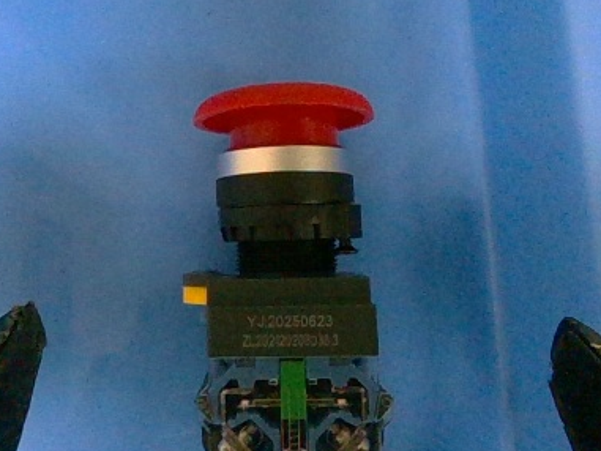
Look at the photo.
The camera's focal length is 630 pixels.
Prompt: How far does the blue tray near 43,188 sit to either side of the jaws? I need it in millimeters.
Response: 55mm to the left.

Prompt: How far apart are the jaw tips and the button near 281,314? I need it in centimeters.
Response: 1.6cm.

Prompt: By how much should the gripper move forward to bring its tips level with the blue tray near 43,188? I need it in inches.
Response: 2.2in.

